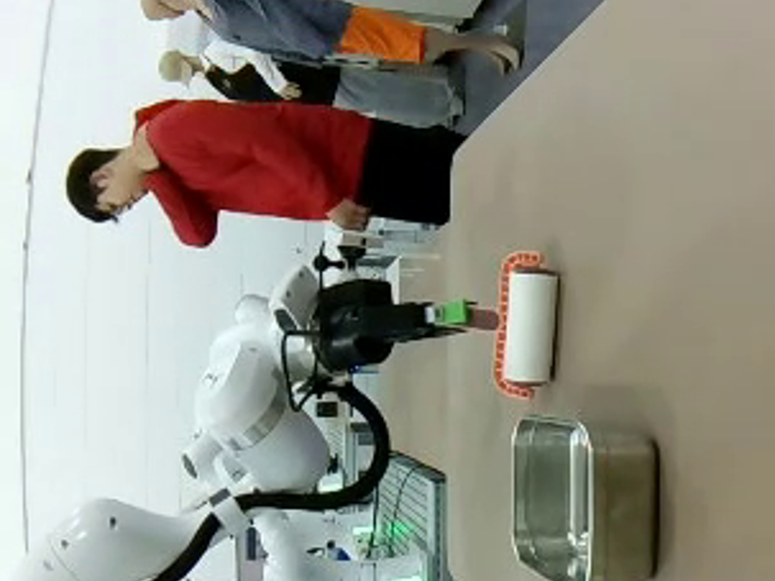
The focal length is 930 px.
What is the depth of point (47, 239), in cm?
417.8
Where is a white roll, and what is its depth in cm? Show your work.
Location: (533, 290)
Endpoints: (526, 383), (534, 273)
Span in the image = √((534 − 526)² + (383 − 273)²) = 110 px
Physical span ≈ 10.3 cm
Depth = focal length × physical span ÷ span in the image = 930 × 10.3 ÷ 110 = 87.1 cm
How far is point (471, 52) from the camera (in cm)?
399.8
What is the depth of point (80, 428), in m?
4.271
